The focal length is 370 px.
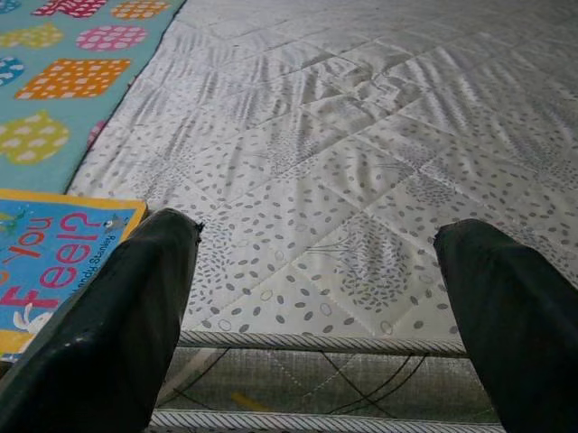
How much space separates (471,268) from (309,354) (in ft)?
0.650

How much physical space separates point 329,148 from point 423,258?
17.5cm

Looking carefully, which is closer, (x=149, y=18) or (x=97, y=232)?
(x=97, y=232)

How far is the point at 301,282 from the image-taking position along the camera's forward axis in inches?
11.76

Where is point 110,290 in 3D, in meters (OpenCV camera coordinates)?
(-0.030, 0.013, 0.062)

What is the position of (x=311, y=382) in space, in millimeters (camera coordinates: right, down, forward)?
(16, 120, 261)

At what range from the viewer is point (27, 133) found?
45.4 cm

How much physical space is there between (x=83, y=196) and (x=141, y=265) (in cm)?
35.7

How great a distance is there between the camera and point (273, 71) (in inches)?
22.78

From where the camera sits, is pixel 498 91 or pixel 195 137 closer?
pixel 195 137

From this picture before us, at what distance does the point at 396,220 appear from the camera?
1.147 feet

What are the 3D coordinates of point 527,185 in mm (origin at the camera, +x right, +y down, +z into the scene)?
(253, -30, 390)

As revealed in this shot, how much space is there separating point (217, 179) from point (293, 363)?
0.208m

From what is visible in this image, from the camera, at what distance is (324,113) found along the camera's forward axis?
1.602ft

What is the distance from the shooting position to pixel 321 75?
57.2 centimetres

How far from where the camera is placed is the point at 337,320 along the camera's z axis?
0.276 meters

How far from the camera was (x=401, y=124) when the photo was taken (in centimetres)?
46.9

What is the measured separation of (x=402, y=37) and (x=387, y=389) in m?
0.642

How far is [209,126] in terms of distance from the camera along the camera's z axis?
46.3 cm

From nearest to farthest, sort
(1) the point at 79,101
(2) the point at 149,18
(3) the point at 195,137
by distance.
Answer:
(3) the point at 195,137
(1) the point at 79,101
(2) the point at 149,18

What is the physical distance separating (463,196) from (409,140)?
0.105 meters

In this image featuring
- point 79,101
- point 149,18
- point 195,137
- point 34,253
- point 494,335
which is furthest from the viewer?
point 149,18

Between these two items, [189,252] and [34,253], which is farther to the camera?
[34,253]
